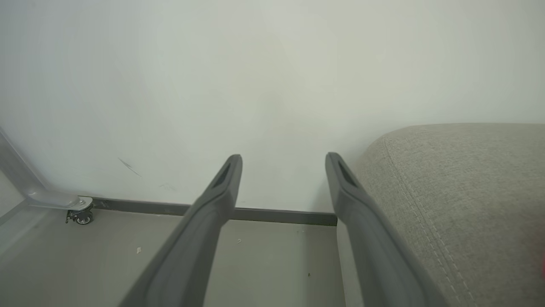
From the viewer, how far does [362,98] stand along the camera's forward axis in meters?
0.35

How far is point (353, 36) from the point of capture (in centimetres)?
29.7

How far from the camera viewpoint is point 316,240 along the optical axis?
20.53 inches

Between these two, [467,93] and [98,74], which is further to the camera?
[98,74]

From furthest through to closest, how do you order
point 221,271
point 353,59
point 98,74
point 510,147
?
point 221,271
point 98,74
point 353,59
point 510,147

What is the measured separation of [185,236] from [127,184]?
610 millimetres

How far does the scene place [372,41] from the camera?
297 mm

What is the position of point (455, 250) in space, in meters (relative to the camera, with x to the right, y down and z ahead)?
(0.137, 0.074, 0.153)

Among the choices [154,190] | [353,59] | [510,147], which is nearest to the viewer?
[510,147]

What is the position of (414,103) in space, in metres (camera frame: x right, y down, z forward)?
(0.230, -0.078, 0.339)

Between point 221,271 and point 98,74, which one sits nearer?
point 98,74

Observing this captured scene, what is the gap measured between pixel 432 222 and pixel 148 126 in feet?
1.60

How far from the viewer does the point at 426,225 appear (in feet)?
0.59

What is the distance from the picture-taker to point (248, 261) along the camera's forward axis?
48.8 centimetres

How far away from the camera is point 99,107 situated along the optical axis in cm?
42.6

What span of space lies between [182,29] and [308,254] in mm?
515

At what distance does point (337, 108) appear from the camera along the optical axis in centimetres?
36.3

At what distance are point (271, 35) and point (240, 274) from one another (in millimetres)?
474

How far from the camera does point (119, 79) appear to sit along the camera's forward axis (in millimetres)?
384

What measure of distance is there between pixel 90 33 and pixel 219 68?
0.737 ft

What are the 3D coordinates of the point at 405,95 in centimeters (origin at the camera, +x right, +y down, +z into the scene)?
(21.1, -9.0, 33.4)

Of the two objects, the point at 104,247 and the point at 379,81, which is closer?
the point at 379,81

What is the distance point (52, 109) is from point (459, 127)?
29.75 inches
